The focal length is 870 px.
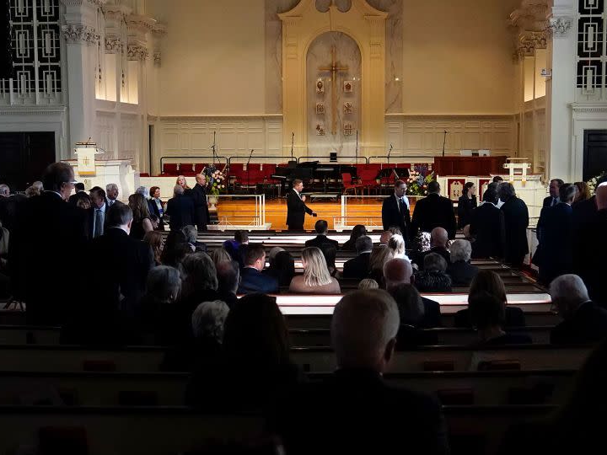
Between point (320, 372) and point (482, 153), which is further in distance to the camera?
point (482, 153)

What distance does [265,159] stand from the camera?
2999 cm

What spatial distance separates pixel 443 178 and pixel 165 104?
37.3 feet

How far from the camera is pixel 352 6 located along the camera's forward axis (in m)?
29.5

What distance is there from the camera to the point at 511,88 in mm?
29567

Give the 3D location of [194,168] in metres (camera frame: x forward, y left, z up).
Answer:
(28.26, 3.51, 1.91)

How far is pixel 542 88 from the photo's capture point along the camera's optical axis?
25706 millimetres

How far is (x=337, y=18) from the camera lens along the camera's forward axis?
29572 millimetres

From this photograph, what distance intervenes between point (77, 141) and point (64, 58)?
2.24 m

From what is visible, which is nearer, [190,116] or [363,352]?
[363,352]

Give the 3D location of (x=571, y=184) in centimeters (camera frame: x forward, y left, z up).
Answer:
(1014, -313, 50)

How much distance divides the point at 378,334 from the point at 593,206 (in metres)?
6.25

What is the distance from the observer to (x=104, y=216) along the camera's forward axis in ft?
37.7

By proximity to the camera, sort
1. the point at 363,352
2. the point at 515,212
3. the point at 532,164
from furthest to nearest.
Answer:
the point at 532,164 → the point at 515,212 → the point at 363,352

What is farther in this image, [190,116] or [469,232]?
[190,116]

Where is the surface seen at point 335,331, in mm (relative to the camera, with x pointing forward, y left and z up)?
(2875, -104, -343)

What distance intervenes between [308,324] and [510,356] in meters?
1.94

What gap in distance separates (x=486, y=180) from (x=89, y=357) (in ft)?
59.2

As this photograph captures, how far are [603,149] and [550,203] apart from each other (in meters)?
9.12

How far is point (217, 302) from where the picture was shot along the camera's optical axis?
4.90 metres

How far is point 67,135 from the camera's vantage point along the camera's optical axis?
2299 centimetres

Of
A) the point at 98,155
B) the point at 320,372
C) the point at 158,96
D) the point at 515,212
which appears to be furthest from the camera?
the point at 158,96

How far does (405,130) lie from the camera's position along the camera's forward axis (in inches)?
1178
